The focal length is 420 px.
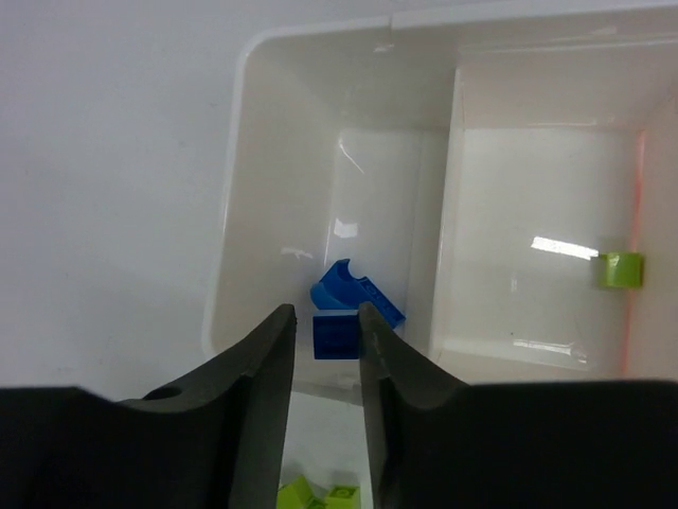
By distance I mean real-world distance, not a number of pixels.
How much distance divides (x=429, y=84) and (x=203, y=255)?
17.9cm

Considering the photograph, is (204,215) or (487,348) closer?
(487,348)

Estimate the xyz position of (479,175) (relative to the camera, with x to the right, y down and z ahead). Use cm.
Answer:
(7.4, -4.4, 22.5)

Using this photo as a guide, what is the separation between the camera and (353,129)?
0.827 feet

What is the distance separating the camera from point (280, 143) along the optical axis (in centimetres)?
20.1

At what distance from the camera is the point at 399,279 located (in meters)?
0.237

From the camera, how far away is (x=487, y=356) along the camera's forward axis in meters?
0.218

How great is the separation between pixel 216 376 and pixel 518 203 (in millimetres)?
186

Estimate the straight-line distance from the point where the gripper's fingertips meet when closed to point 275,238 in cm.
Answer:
7.1

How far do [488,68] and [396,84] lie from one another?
0.041 m

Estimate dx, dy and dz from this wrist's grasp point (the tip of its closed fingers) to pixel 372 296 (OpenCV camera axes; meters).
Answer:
(0.022, 0.002, 0.081)

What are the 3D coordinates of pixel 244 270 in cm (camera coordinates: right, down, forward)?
(-4.3, 0.6, 18.7)

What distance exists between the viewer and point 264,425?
0.289 feet

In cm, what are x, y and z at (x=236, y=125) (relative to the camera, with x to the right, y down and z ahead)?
(-4.3, -5.4, 17.3)

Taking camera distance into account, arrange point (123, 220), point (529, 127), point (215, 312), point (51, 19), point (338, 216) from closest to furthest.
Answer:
point (215, 312) → point (529, 127) → point (338, 216) → point (123, 220) → point (51, 19)

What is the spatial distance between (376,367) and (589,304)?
163 millimetres

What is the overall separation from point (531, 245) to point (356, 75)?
12.1 centimetres

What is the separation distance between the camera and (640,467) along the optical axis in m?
0.030

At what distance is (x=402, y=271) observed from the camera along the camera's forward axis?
237 millimetres

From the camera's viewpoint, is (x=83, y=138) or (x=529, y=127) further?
(x=83, y=138)

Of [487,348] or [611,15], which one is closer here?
[611,15]

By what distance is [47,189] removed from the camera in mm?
333

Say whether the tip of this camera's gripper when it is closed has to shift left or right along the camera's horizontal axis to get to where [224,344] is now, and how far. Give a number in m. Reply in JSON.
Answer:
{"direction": "left", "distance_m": 0.044}

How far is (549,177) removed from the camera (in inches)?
8.41

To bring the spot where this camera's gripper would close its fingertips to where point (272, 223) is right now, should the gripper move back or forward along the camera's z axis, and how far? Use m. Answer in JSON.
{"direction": "forward", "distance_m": 0.054}

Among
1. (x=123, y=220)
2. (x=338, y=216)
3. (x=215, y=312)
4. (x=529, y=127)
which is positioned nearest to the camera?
(x=215, y=312)

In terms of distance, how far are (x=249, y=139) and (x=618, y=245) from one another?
181 mm
